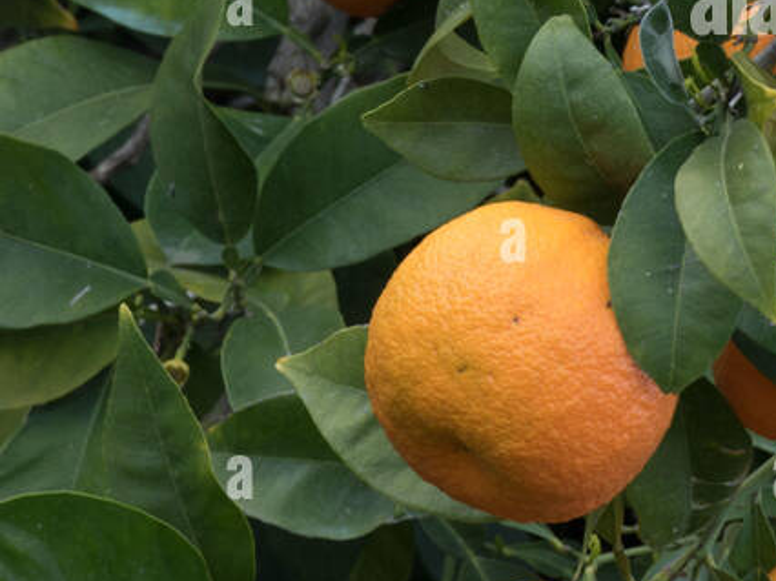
the orange fruit at pixel [512, 365] grasp width (cm): 7
camera depth of the orange fruit at pixel [512, 365] (cm): 82
